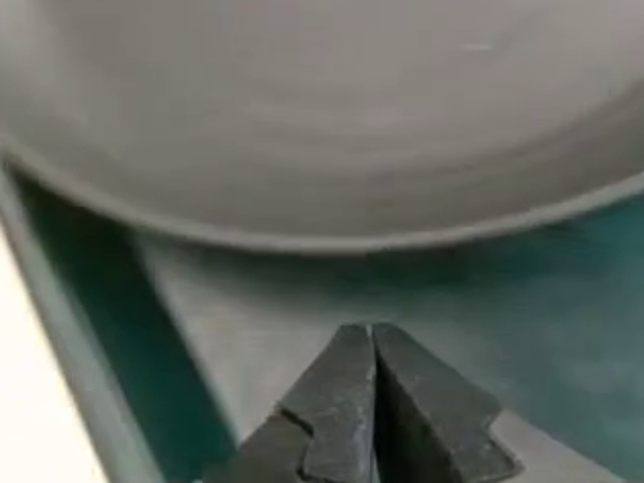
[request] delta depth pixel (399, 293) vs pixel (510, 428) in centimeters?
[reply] Roughly 7.4 cm
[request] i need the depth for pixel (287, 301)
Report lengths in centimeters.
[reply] Roughly 14.8 cm
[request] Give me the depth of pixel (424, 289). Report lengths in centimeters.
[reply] Roughly 14.3 cm
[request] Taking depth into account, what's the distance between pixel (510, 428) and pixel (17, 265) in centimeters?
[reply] Roughly 14.0 cm
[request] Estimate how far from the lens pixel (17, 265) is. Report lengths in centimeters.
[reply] Roughly 16.9 cm
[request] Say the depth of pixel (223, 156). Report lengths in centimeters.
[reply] Roughly 16.1 cm
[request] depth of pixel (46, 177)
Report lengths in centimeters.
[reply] Roughly 15.2 cm
